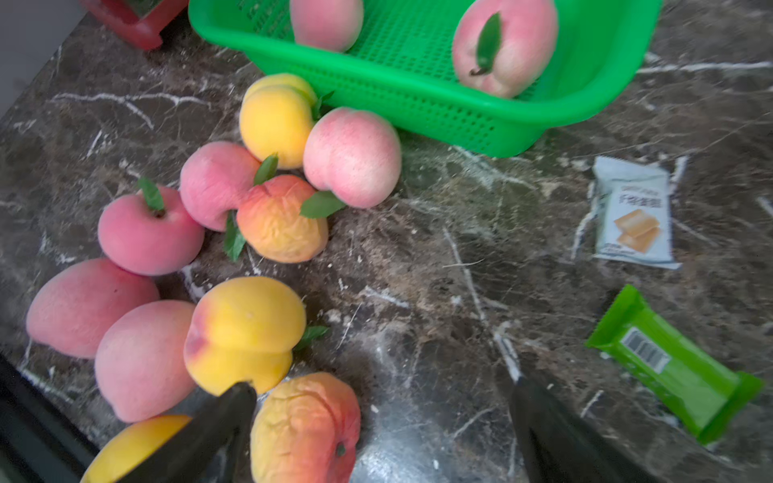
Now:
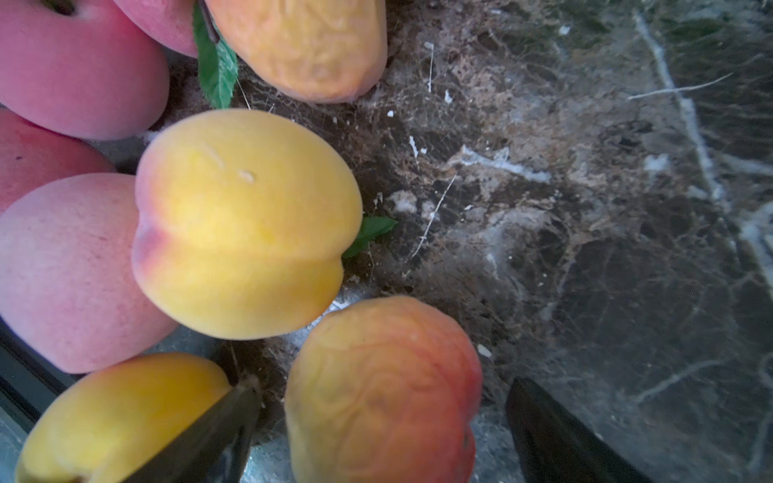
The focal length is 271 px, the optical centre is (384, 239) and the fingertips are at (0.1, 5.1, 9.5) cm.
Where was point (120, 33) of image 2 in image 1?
[186, 224]
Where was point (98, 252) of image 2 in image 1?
[162, 347]
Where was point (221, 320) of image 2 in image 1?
[225, 384]
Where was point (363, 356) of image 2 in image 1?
[293, 401]
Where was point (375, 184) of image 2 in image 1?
[318, 305]
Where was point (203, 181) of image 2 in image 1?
[229, 317]
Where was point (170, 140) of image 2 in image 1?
[215, 297]
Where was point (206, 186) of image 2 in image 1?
[230, 319]
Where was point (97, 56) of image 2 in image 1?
[173, 237]
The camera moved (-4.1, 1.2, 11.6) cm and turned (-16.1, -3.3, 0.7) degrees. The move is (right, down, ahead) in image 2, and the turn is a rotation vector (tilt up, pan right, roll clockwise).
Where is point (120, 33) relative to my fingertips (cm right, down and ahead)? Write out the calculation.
Match in image 1: (186, 224)
Lens distortion: small, but non-square pixels can throw off triangulation
Depth by eye ~ 13.0 cm
Right of the camera ~ -12.7 cm
Down from the camera ~ -9.2 cm
From the fingertips = (right, down, depth) - fingertips = (-12.7, -9.2, 13.0) - (0.1, 5.1, 9.5) = (-12.8, -14.3, 3.5) cm
Between the fingers? no
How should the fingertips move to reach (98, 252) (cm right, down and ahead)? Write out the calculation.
Match in image 1: (162, 347)
Lens distortion: small
With the camera's turn undone = (162, 347) rotated by (16.1, 3.3, -0.7) degrees = (201, 265)
Shift in x = 201 - 98 = 103 px
Pixels from centre = 201 - 384 = -183 px
Depth = (focal length * move right - pixels from centre * move ahead) / shift = (271 * (-4.1) - (-183) * 11.6) / 103 = (-1111.1 - (-2122.8)) / 103 = 1011.7 / 103 = 9.8 cm
Right of the camera = (x - centre x) * depth / focal length = (98 - 384) * 9.8 / 271 = -10.3 cm
Down from the camera = (y - centre y) * depth / focal length = (252 - 239) * 9.8 / 271 = 0.5 cm
From the fingertips = (right, down, depth) - fingertips = (-10.3, 0.5, 9.8) - (0.1, 5.1, 9.5) = (-10.4, -4.6, 0.3) cm
Between the fingers? no
